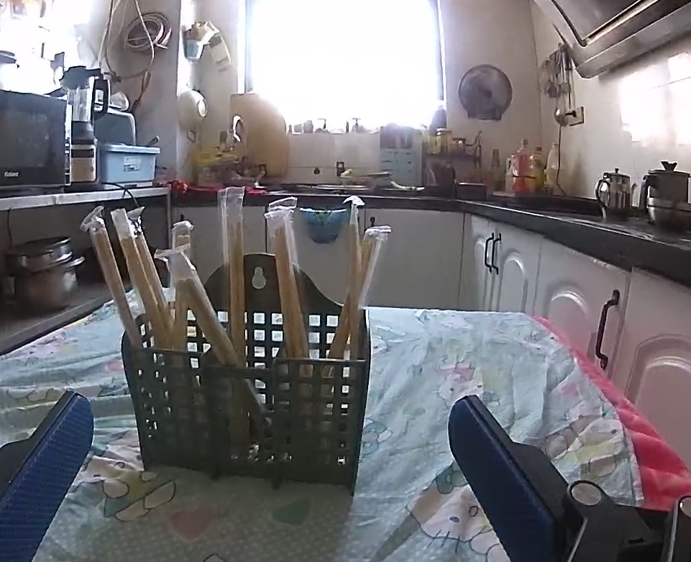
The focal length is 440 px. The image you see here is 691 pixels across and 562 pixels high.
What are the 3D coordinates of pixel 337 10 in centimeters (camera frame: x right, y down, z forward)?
(1.2, -155.0, 220.7)

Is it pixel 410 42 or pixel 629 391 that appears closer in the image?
pixel 629 391

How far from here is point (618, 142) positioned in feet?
4.52

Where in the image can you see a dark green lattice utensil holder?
(250, 401)

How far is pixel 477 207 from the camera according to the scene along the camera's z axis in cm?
149.5

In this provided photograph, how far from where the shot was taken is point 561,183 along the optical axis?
1.83 meters

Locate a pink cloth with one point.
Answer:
[659, 473]

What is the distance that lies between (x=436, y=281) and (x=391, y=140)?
2.794 ft

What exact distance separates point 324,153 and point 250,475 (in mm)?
2137

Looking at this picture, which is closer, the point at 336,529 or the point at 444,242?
the point at 336,529

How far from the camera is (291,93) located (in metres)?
2.30

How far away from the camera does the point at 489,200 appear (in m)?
1.52

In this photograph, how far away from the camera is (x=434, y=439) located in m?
0.37

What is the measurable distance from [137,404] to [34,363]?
28.3cm

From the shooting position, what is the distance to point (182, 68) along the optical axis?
197.5 centimetres

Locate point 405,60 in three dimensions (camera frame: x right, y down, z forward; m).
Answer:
(0.374, -1.211, 2.232)

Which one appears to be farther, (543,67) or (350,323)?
(543,67)

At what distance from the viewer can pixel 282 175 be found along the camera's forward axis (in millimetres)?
2267

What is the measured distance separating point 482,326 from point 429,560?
0.48 m
